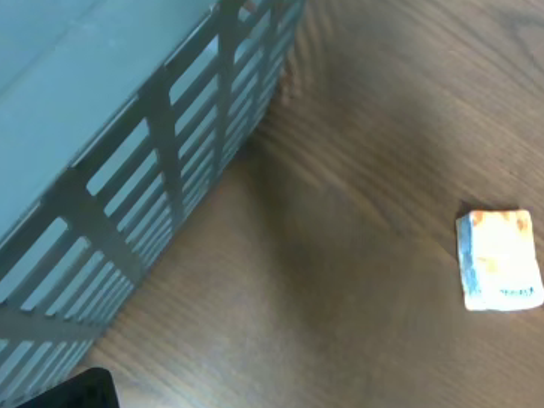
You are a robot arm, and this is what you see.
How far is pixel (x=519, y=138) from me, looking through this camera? ~41.0 centimetres
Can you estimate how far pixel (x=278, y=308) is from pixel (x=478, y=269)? ~15.1 centimetres
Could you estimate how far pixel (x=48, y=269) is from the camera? ~15.7 centimetres
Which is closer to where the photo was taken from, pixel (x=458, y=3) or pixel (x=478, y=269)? pixel (x=478, y=269)
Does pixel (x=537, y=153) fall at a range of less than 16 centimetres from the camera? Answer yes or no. no
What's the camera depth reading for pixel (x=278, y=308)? ~35.1 centimetres
